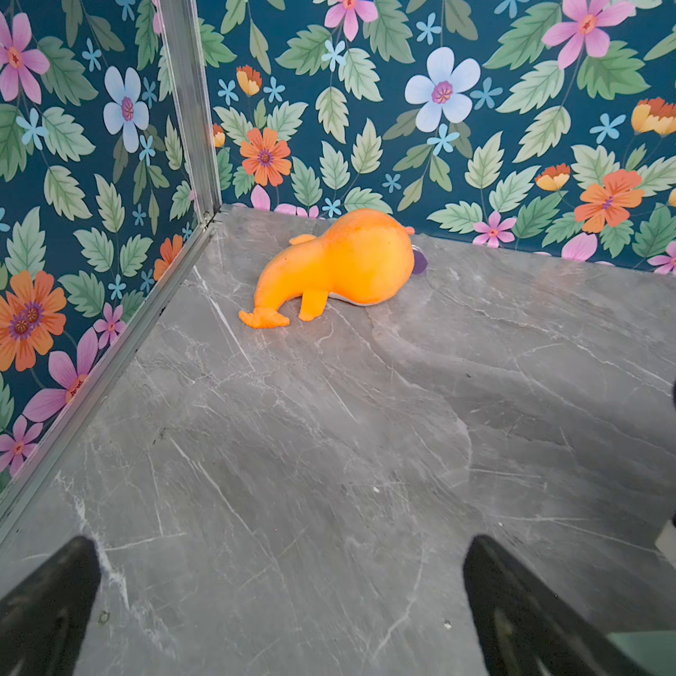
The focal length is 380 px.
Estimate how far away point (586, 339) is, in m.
0.45
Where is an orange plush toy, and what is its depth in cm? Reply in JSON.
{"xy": [356, 263], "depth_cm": 44.1}
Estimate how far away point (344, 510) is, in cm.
33.6
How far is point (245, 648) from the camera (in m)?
0.28
